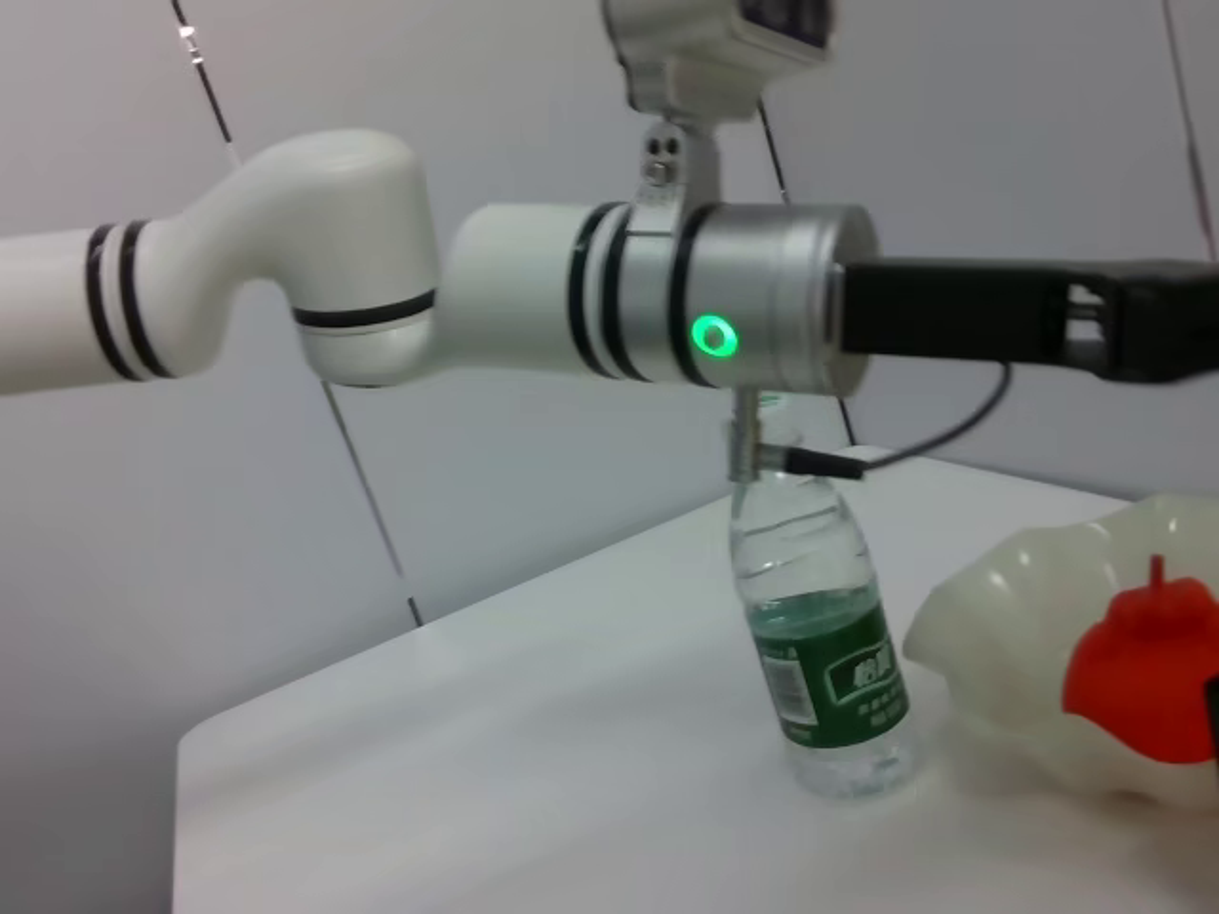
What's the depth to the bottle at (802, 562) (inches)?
19.1 in

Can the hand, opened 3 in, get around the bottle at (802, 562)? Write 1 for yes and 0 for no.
1

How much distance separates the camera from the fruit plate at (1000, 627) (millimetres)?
553 mm

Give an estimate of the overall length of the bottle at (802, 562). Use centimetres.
14.6 cm

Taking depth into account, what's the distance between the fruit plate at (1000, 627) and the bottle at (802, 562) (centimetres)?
12.9 cm

